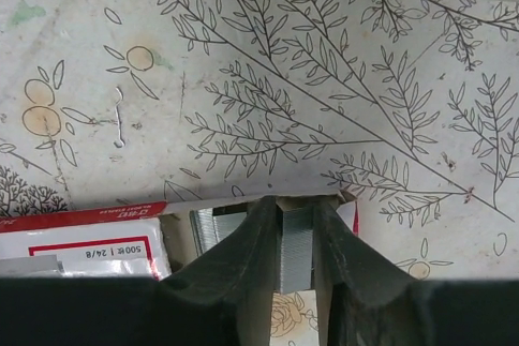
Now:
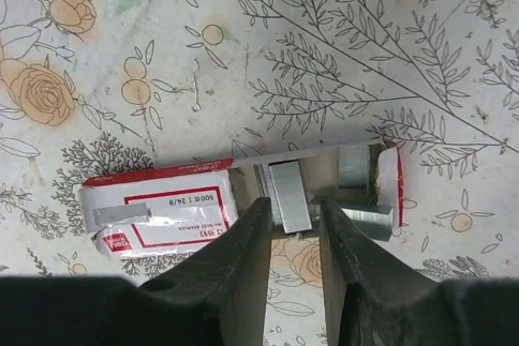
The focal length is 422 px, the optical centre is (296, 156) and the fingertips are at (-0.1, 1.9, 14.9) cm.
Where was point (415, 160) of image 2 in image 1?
[374, 207]
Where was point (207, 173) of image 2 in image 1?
[134, 220]
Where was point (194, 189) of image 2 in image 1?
[117, 239]
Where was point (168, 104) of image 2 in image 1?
[84, 137]
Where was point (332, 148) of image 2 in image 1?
[283, 193]
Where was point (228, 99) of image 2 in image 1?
[160, 134]
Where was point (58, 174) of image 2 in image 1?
out of view
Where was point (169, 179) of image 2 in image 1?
[87, 227]
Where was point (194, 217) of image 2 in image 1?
[118, 271]
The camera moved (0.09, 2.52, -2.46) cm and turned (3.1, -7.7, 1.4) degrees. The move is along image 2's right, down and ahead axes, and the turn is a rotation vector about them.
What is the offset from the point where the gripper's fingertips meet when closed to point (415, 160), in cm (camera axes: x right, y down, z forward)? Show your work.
Match in image 1: (374, 207)
Lens distortion: small
Without the rotation = (374, 207) rotated by (-3.1, 7.7, -1.4) degrees = (437, 230)
Parallax in y = 230 - 160 = 70 px
Pixels from centre = 230 - 156 = 74 px
Depth = (focal length * move down - pixels from centre * move ahead) / parallax = (422 * 2.52 - 74 * (-2.46)) / 70 = (1063.44 - (-182.04)) / 70 = 1245.48 / 70 = 17.8 cm
Right of the camera = (x - centre x) * depth / focal length = (415 - 296) * 17.8 / 422 = 5.0 cm
Down from the camera = (y - centre y) * depth / focal length = (160 - 156) * 17.8 / 422 = 0.2 cm
From the fingertips = (right, down, depth) - fingertips = (5.0, 0.2, 17.8) - (-0.1, 1.9, 14.9) = (5.1, -1.7, 2.9) cm
Is that point where the fingertips would close? no
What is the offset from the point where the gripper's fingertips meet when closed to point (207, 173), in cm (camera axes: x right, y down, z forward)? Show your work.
Match in image 1: (134, 220)
Lens distortion: small
Without the rotation = (134, 220) rotated by (-3.1, 7.7, -1.4) degrees = (197, 244)
Parallax in y = 244 - 173 = 71 px
Pixels from centre = 244 - 156 = 88 px
Depth = (focal length * move down - pixels from centre * move ahead) / parallax = (422 * 2.52 - 88 * (-2.46)) / 71 = (1063.44 - (-216.48)) / 71 = 1279.92 / 71 = 18.0 cm
Right of the camera = (x - centre x) * depth / focal length = (207 - 296) * 18.0 / 422 = -3.8 cm
Down from the camera = (y - centre y) * depth / focal length = (173 - 156) * 18.0 / 422 = 0.7 cm
From the fingertips = (right, down, depth) - fingertips = (-3.8, 0.7, 18.0) - (-0.1, 1.9, 14.9) = (-3.7, -1.2, 3.1) cm
Is that point where the fingertips would close? no
